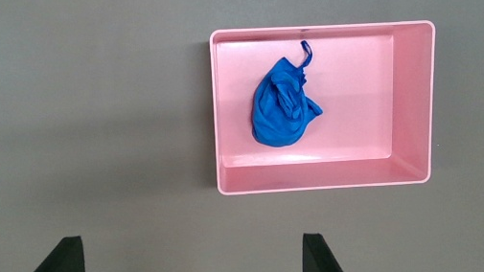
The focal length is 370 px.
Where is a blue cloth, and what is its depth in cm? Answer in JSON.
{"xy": [283, 114], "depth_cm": 58.8}
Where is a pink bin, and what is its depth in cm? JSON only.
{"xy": [370, 71], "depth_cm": 61.8}
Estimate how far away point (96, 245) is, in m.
0.651
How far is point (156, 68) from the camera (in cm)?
61.2
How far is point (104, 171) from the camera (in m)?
0.633
